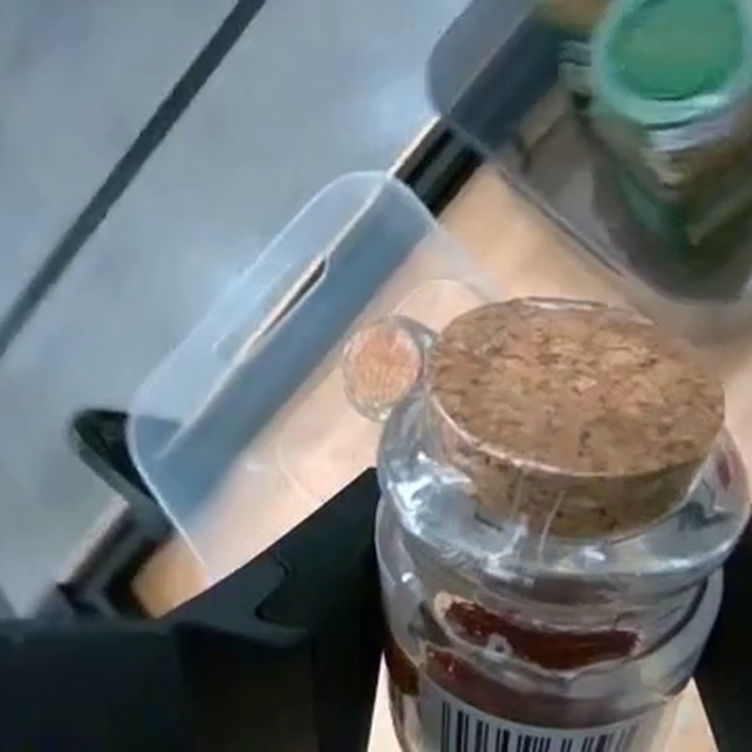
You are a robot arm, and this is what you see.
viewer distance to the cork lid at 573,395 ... 70mm
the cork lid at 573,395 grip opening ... 29mm
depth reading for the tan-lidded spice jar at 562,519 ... 64mm
